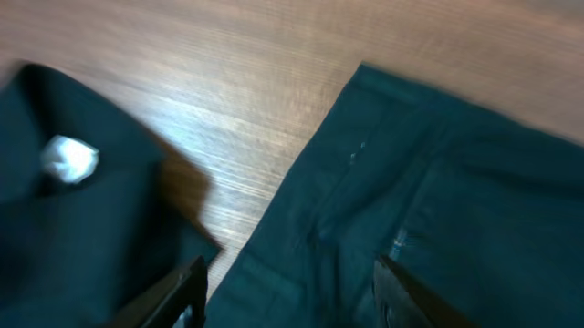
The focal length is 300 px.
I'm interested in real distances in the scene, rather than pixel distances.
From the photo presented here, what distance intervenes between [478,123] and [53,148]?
317 mm

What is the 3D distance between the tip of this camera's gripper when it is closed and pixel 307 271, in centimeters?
12.6

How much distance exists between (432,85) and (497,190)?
0.318ft

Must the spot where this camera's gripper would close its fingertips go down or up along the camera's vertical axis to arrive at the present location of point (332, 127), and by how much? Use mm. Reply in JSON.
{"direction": "up", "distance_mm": 64}

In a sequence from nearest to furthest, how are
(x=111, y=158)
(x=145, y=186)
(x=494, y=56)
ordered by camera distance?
(x=145, y=186) → (x=111, y=158) → (x=494, y=56)

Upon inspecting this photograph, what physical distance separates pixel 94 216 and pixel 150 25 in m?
0.175

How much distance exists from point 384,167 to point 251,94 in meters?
0.122

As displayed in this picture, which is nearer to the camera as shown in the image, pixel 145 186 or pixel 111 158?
pixel 145 186

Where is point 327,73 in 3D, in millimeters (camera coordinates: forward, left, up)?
(247, -29, 76)

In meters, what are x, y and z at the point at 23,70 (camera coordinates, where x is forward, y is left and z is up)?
(0.207, 0.190, 0.066)

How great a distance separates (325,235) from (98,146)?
174 millimetres

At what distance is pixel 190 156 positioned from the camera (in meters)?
0.234

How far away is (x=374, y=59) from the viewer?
0.817 ft

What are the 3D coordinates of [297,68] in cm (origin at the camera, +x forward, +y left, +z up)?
(24.8, -0.4, 8.1)

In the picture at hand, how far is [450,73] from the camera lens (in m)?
0.246

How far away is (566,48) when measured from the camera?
248 mm

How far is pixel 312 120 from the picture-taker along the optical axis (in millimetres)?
239

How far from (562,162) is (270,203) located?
0.229 m

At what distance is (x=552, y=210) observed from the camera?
220mm

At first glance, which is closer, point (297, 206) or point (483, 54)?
point (297, 206)

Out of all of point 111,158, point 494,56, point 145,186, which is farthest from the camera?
point 494,56

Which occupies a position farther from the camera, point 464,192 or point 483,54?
point 483,54

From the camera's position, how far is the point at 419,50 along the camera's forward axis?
25.0cm

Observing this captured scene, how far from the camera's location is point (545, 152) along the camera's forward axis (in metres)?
0.230

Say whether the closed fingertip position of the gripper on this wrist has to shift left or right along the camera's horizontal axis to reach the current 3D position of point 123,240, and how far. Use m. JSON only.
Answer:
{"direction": "left", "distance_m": 0.095}

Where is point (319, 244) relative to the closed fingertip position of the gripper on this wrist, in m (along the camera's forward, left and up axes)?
(0.122, -0.021, -0.025)

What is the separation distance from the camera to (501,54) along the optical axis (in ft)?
0.815
